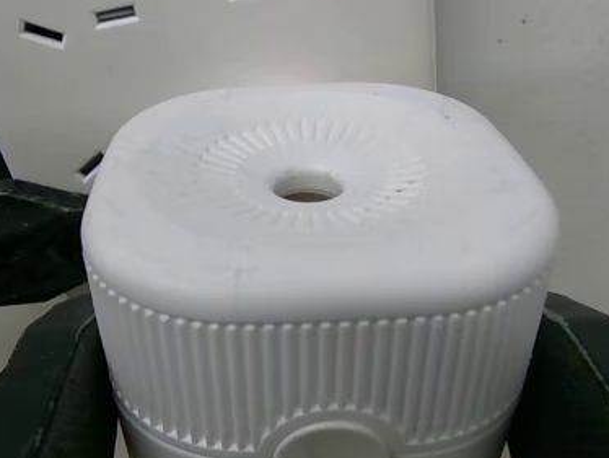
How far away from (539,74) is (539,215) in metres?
0.09

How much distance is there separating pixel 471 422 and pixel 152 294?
40 mm

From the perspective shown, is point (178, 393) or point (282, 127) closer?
point (178, 393)

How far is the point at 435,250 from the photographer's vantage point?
0.07 m

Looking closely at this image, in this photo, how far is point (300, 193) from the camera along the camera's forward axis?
0.09 meters

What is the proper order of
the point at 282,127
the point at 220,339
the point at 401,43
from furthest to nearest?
1. the point at 401,43
2. the point at 282,127
3. the point at 220,339

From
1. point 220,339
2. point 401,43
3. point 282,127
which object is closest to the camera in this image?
point 220,339

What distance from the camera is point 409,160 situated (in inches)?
3.38

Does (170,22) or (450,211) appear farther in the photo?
(170,22)

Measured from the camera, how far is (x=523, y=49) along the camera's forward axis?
0.480ft

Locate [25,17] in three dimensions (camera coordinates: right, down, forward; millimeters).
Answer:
(-48, -36, 105)

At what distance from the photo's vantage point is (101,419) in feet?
0.26

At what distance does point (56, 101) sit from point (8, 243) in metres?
0.03

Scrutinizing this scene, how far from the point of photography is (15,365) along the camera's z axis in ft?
0.23

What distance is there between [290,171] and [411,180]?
0.052 ft

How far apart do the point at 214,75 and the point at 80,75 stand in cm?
2.4

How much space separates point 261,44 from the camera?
11.3cm

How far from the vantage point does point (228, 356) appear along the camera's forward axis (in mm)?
65

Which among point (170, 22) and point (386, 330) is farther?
point (170, 22)

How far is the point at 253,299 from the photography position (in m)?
0.06

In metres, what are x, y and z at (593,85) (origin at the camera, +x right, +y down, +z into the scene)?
(0.065, -0.032, 0.148)

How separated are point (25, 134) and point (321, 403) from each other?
0.09 m

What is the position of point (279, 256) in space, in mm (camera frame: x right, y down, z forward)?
(-3, 3, 66)
